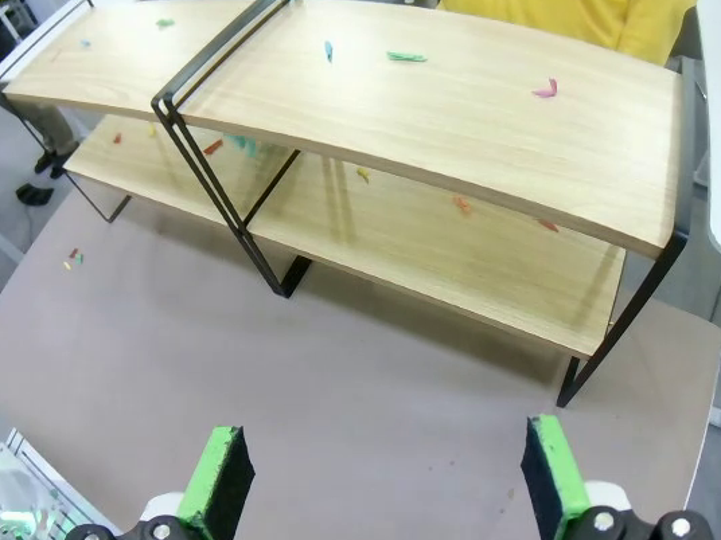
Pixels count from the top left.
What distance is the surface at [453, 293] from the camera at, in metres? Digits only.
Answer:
0.459
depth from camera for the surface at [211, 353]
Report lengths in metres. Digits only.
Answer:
0.654
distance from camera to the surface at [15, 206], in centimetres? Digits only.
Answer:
220.5
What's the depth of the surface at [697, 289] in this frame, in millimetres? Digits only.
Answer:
1373
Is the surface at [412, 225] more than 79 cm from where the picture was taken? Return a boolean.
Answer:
false
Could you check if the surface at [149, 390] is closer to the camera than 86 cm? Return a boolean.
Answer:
true
